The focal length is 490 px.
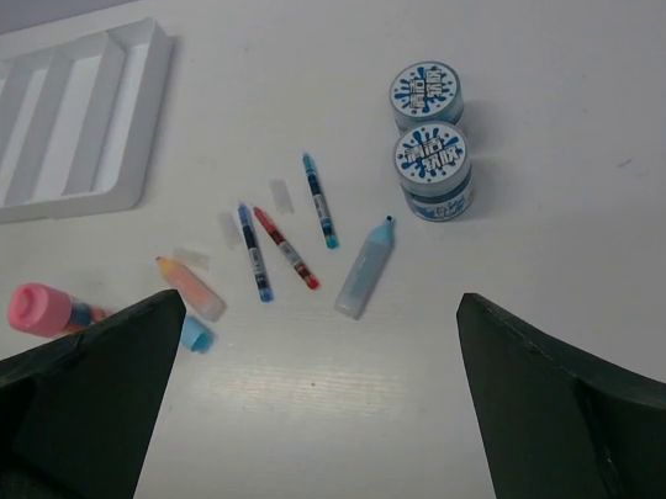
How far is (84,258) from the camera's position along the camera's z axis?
1.870 feet

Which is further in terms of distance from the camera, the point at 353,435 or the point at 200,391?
the point at 200,391

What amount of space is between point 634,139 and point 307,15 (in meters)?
0.403

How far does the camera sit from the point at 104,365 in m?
0.102

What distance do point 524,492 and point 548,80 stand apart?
1.517 feet

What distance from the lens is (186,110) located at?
607mm

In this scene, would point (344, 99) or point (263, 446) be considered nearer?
point (263, 446)

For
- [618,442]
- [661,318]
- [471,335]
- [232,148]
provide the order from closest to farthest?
[618,442] → [471,335] → [661,318] → [232,148]

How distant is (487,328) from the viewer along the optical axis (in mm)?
122

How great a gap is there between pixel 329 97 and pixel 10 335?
46.1cm

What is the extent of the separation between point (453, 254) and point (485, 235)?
0.033 meters

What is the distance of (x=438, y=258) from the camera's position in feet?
1.438

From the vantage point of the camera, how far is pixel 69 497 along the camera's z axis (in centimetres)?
9.0

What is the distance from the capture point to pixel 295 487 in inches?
15.98

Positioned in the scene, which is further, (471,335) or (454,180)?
(454,180)

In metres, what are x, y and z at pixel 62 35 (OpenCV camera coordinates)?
(-0.429, -0.340, 0.755)

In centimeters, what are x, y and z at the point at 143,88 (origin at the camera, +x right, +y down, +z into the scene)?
(-23.5, -20.1, 59.7)

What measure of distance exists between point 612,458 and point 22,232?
70.6 centimetres

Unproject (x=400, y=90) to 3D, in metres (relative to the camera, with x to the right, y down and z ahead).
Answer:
(0.061, -0.143, 0.433)

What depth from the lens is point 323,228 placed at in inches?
18.79

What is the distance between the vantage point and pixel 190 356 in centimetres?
48.0

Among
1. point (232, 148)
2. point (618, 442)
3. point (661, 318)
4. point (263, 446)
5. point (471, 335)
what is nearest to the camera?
point (618, 442)

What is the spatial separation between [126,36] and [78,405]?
703mm
